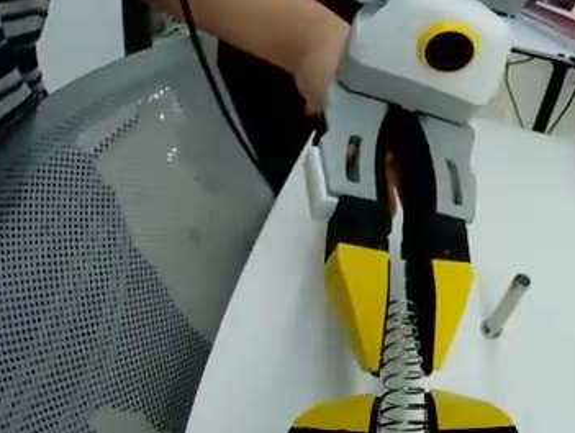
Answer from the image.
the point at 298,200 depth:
33.9cm
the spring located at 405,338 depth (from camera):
12.3cm
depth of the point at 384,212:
13.9cm
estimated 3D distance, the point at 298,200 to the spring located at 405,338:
22.8cm
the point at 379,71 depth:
14.7cm
